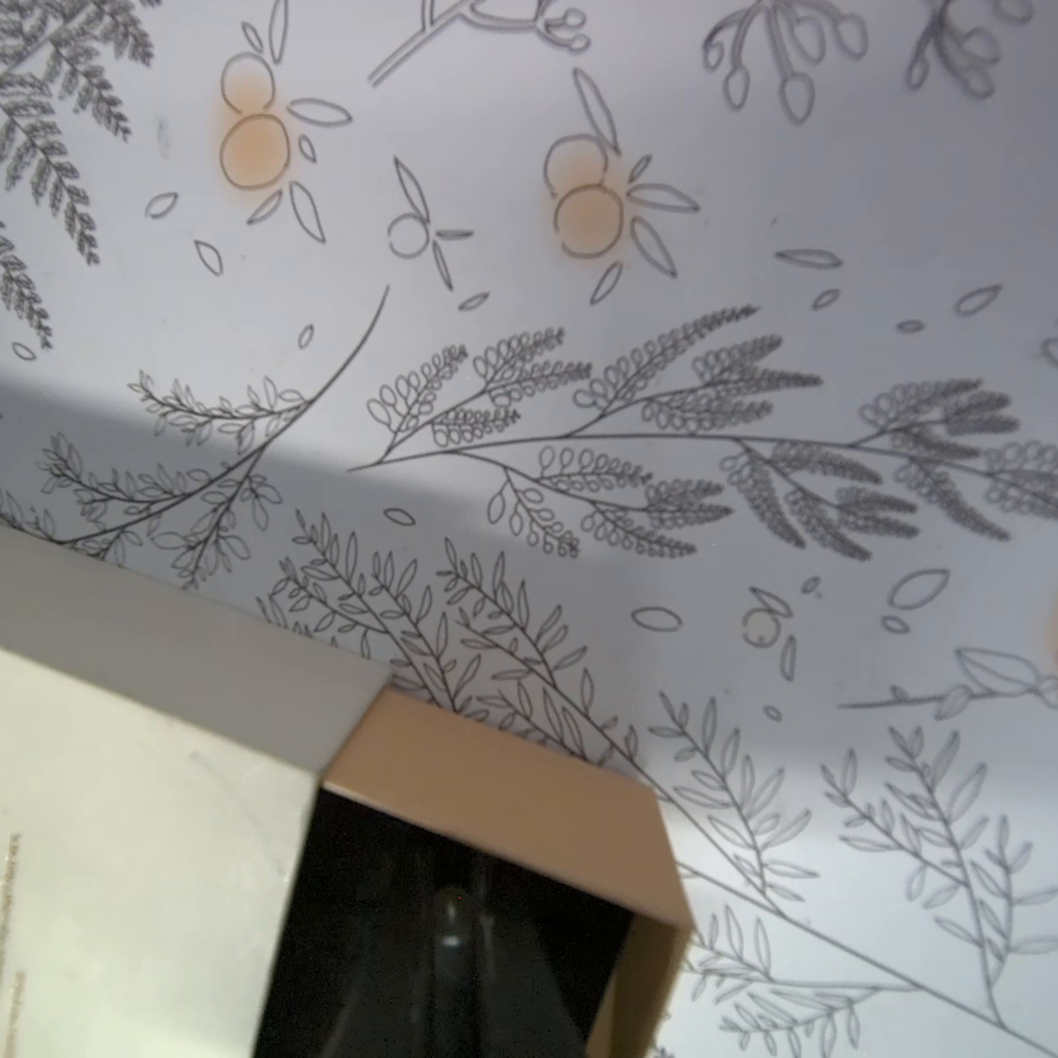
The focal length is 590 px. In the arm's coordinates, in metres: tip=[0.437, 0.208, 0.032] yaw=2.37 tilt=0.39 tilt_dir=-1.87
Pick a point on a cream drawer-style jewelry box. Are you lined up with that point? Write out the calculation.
Cream drawer-style jewelry box: pixel (46, 751)
Spot straight below the gripper: (466, 809)
Offset right in the picture ≈ -0.054 m
Offset up in the picture ≈ 0.023 m
Picture right, in the arm's axes = (cos(yaw), sin(yaw)) = (cos(2.37), sin(2.37)) = (-0.717, 0.697)
Picture up, in the arm's axes = (-sin(yaw), cos(yaw)) = (-0.697, -0.717)
Move = offset right · picture right + offset up · picture up = -0.054 · (-0.717, 0.697) + 0.023 · (-0.697, -0.717) = (0.023, -0.054) m
Target = tip + move = (0.437, 0.208) + (0.023, -0.054) = (0.460, 0.154) m
Distance to move = √(0.023² + (-0.054)²) = 0.059 m
Lined up (within 0.02 m)? 0.059 ≥ 0.02, so no
